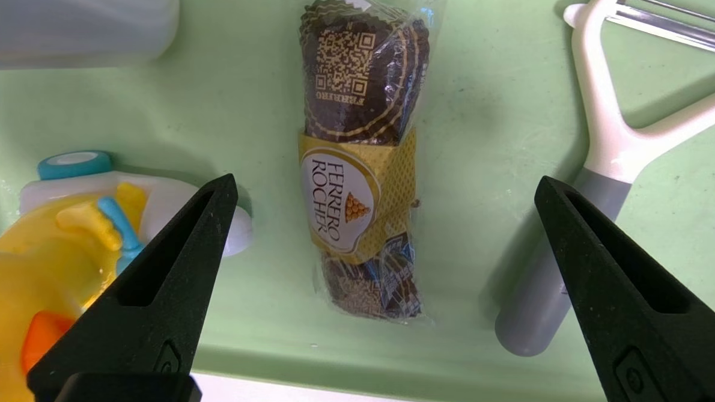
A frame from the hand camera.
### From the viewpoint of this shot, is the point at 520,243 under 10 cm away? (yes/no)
no

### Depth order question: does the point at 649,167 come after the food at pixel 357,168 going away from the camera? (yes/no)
yes

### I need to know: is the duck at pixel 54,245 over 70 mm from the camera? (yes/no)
yes

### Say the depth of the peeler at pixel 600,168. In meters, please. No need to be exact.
0.14 m

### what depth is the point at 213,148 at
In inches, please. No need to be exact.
6 in

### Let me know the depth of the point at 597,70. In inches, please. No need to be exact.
5 in

